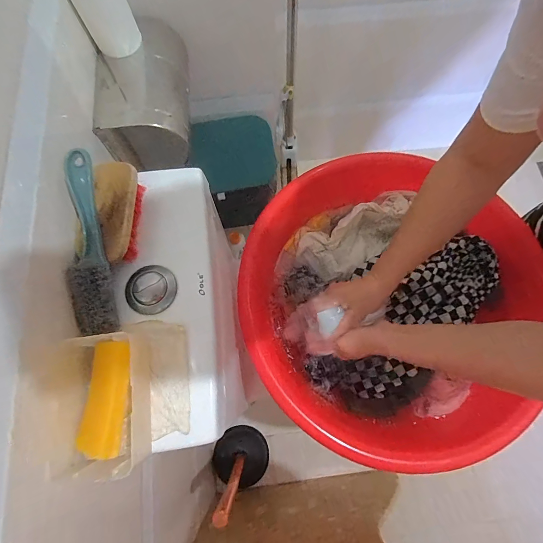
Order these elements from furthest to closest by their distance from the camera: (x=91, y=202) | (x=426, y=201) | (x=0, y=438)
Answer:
(x=426, y=201)
(x=91, y=202)
(x=0, y=438)

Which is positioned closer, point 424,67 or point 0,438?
point 0,438

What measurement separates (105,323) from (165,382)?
9.2 centimetres

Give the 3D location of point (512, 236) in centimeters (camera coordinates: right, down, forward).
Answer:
(46.3, -6.8, 62.0)

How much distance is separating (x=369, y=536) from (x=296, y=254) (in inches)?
21.48

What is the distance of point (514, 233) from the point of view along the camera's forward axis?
61.8 cm

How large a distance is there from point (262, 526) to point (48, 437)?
580mm

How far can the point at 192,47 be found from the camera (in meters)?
0.57

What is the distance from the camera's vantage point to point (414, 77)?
1.04 m

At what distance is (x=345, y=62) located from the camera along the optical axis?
942 millimetres

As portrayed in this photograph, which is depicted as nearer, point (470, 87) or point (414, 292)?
point (414, 292)

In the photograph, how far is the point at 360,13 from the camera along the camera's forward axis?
0.81 metres

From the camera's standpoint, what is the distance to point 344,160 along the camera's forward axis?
0.60m

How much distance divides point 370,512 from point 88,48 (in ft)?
3.34

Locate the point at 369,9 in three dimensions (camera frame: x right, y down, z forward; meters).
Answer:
(0.247, -0.659, 0.810)

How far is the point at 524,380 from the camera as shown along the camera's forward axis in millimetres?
344

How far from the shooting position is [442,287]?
0.58 metres

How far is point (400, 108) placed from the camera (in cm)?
114.5

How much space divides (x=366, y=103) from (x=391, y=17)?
267 millimetres

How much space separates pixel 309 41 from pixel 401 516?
159.8cm

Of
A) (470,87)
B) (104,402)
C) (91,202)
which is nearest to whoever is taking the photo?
(104,402)

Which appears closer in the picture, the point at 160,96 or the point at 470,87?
the point at 160,96

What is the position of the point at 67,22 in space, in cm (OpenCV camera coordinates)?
(-27.8, -33.9, 43.9)
